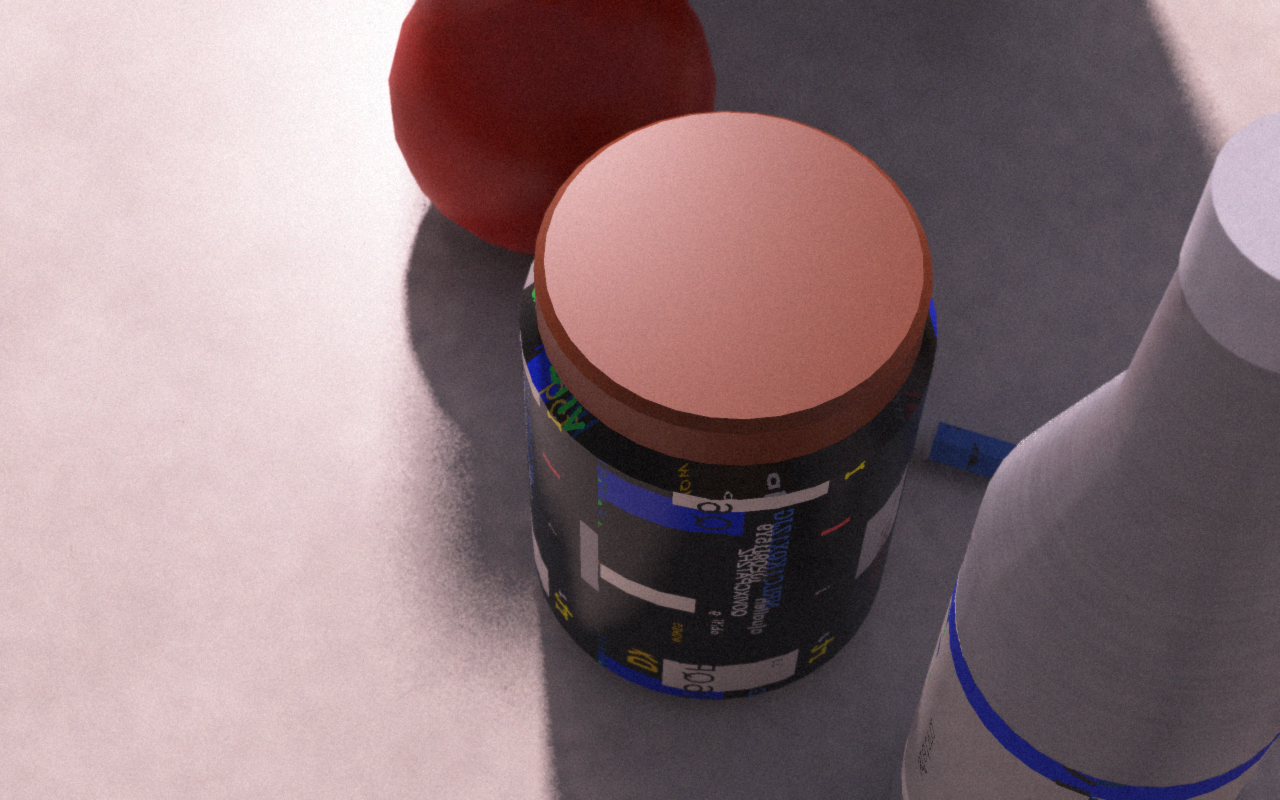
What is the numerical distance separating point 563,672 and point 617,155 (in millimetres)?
130

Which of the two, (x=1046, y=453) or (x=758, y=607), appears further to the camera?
(x=758, y=607)

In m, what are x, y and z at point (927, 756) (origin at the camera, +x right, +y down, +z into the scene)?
(0.054, 0.067, 0.386)

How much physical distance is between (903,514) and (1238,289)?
244mm

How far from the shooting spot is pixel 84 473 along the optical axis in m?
0.497

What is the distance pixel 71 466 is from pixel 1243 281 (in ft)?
1.069

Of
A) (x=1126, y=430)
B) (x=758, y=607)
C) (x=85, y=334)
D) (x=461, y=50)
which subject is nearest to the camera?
(x=1126, y=430)

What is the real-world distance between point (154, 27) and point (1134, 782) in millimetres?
363

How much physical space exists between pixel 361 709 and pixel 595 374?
5.04 inches

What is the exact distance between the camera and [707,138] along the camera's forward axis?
0.406 meters

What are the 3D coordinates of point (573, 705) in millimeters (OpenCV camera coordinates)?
(-15, 69, 467)

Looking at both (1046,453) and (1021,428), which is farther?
(1021,428)

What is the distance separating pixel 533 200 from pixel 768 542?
12.5 cm

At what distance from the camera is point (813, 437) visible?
37.8cm

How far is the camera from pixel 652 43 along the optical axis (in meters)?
0.484

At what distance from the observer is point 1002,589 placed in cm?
32.4

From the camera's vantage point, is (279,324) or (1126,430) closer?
(1126,430)

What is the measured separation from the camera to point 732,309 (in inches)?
15.13

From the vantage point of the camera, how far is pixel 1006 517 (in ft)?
1.067

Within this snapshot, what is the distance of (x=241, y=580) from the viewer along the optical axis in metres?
0.482

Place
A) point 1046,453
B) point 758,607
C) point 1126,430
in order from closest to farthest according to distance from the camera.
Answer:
point 1126,430 → point 1046,453 → point 758,607

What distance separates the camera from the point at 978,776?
0.363 m

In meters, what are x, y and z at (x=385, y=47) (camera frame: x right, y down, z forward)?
(-0.071, -0.098, 0.572)
